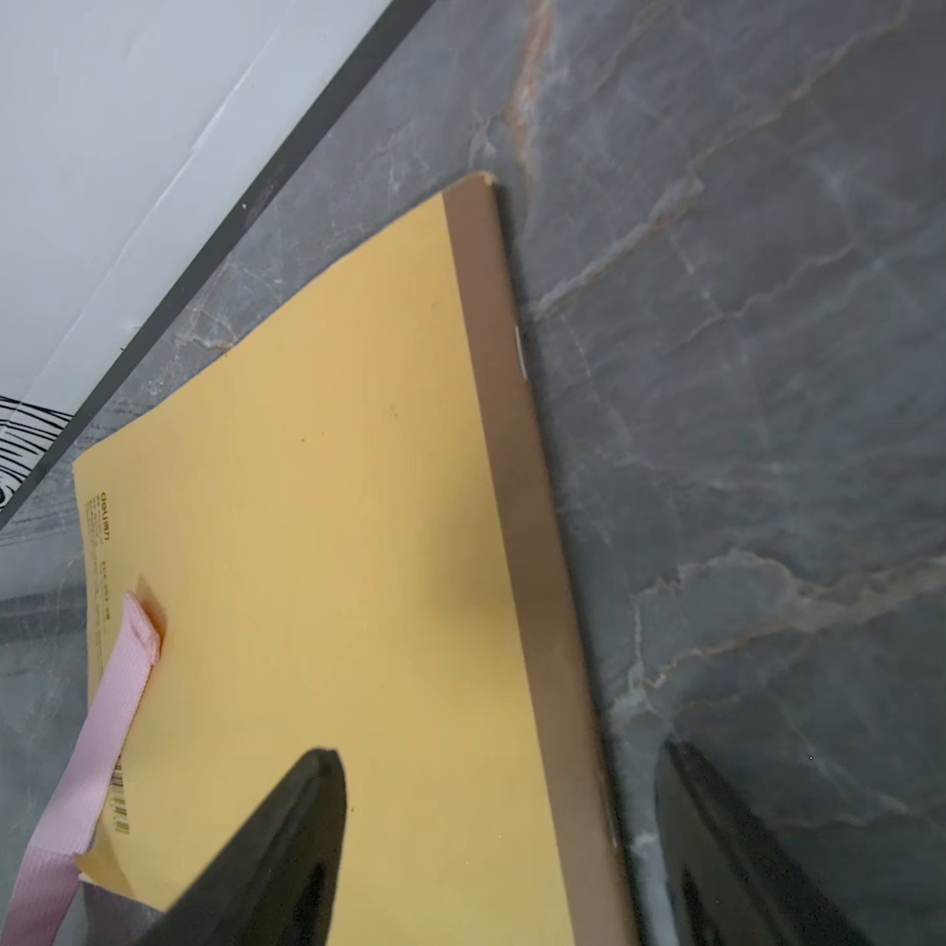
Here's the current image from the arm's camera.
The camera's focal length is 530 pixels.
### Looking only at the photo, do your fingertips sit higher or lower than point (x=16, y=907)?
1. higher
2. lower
1.

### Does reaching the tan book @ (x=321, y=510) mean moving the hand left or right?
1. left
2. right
1.

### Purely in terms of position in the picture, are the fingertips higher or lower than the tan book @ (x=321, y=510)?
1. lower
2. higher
1.

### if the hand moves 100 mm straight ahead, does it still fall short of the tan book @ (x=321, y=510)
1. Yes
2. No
2.

